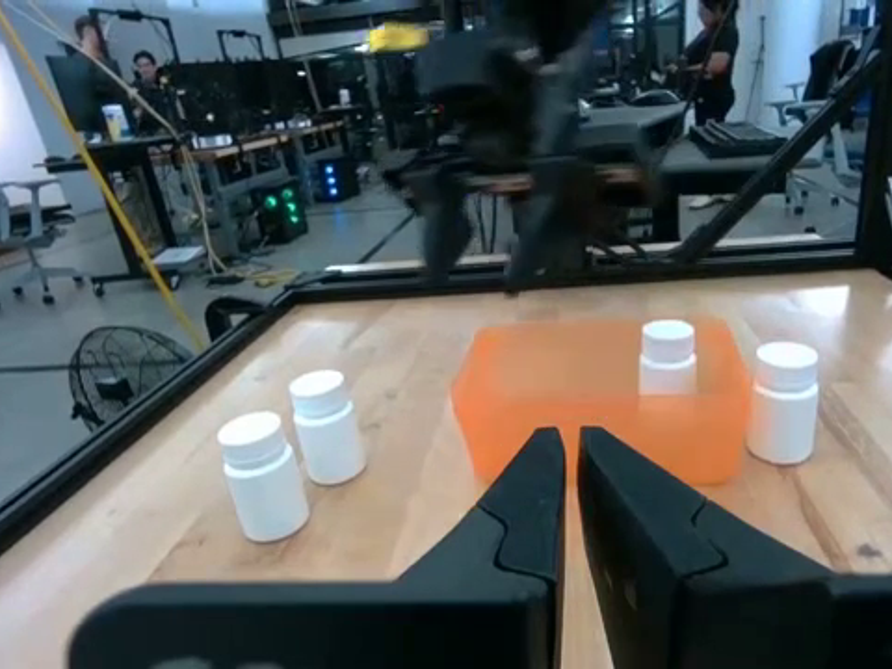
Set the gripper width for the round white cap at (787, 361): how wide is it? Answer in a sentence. To grasp the round white cap at (787, 361), the gripper must open about 3.4 cm.
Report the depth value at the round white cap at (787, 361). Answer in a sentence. From the viewpoint of this photo, the round white cap at (787, 361) is 36.7 cm away.
